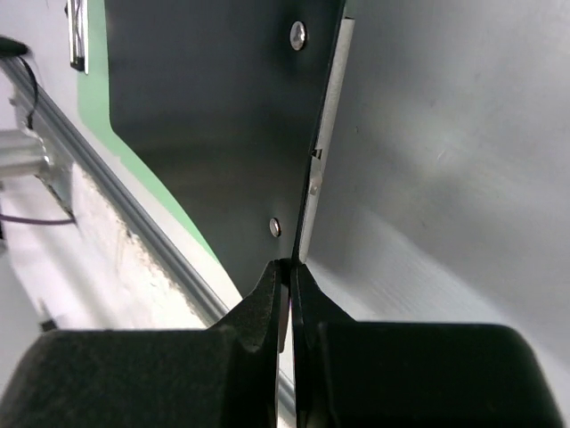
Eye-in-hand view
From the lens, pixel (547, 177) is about 13 centimeters away.
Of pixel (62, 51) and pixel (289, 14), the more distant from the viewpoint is pixel (62, 51).
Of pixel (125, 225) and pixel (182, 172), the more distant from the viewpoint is pixel (125, 225).
